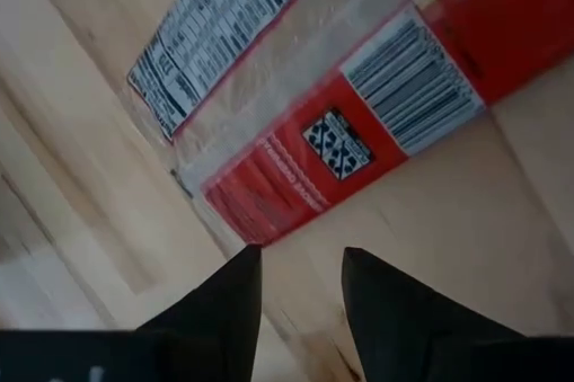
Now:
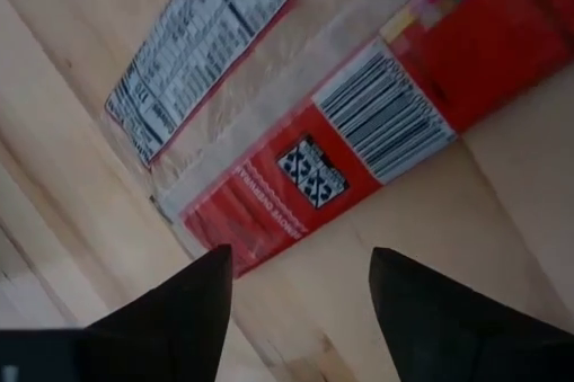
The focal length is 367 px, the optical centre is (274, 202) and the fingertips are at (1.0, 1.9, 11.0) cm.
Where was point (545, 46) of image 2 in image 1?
out of view
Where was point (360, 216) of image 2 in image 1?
[383, 190]
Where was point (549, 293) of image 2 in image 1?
out of view
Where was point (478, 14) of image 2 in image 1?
out of view
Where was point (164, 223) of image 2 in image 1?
[183, 197]
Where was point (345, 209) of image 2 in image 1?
[369, 182]
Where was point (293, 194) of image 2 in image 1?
[317, 166]
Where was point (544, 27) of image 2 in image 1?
out of view
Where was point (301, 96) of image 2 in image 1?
[329, 66]
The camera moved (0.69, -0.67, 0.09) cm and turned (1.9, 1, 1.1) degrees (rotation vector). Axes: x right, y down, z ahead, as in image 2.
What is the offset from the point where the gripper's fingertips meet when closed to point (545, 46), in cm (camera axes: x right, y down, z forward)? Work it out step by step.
In image 1: out of view, so can't triangulate
Estimated depth ≈ 9.9 cm
Right of the camera = (x - centre x) · depth / focal length = (545 - 274) · 9.9 / 367 = 7.3 cm
Down from the camera = (y - centre y) · depth / focal length = (46 - 202) · 9.9 / 367 = -4.2 cm
From the fingertips = (right, down, depth) - fingertips = (7.3, -4.2, 9.9) - (1.0, 1.9, 11.0) = (6.3, -6.1, -1.1) cm
Would the fingertips close on that exact spot? no
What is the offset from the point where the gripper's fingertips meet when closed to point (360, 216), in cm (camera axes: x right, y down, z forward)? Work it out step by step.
In image 1: (383, 190)
Lens distortion: small
With the camera's turn undone = (383, 190) rotated by (-1.9, -1, -1.1) degrees = (376, 200)
Parallax in x = 376 - 360 = 16 px
Pixels from centre = 376 - 274 = 102 px
Depth = (focal length · move right - pixels from centre · move ahead) / parallax = (367 · 0.69 - 102 · 0.09) / 16 = (253.23 - 9.18) / 16 = 244.05 / 16 = 15.3 cm
Right of the camera = (x - centre x) · depth / focal length = (360 - 274) · 15.3 / 367 = 3.6 cm
Down from the camera = (y - centre y) · depth / focal length = (216 - 202) · 15.3 / 367 = 0.6 cm
From the fingertips = (right, down, depth) - fingertips = (3.6, 0.6, 15.3) - (1.0, 1.9, 11.0) = (2.6, -1.3, 4.3) cm
Would the fingertips close on that exact spot? no
